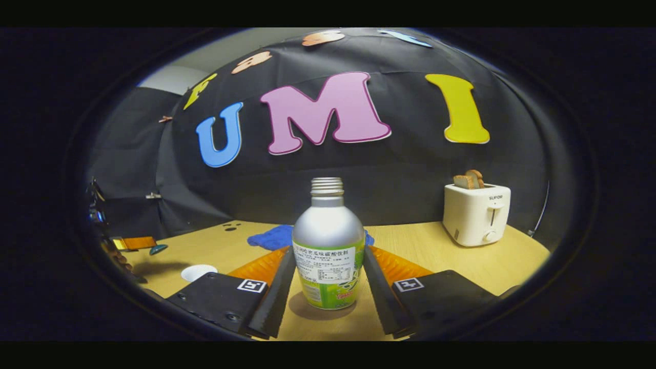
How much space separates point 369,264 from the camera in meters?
0.105

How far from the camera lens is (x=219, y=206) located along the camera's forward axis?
541mm

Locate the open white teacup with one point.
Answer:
(199,272)

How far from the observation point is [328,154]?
0.457 meters

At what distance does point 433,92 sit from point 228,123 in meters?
0.708

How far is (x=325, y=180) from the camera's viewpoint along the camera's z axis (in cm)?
12.4

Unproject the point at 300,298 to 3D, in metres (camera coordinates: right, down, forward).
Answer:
(-0.037, 0.162, 0.165)

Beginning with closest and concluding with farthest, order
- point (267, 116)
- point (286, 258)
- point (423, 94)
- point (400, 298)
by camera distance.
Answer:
point (400, 298) → point (286, 258) → point (423, 94) → point (267, 116)

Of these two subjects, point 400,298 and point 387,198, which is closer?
point 400,298

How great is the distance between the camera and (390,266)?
0.309 feet

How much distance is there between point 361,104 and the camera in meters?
0.391

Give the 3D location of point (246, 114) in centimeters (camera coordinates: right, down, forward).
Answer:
(-29.6, -30.3, 47.4)

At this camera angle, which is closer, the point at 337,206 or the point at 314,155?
the point at 337,206

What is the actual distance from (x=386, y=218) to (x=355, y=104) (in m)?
0.386

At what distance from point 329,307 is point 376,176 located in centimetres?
38.9

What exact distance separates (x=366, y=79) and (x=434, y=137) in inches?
10.66

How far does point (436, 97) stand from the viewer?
32.7 centimetres

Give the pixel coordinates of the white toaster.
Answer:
(477, 212)

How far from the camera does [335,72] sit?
0.377 m
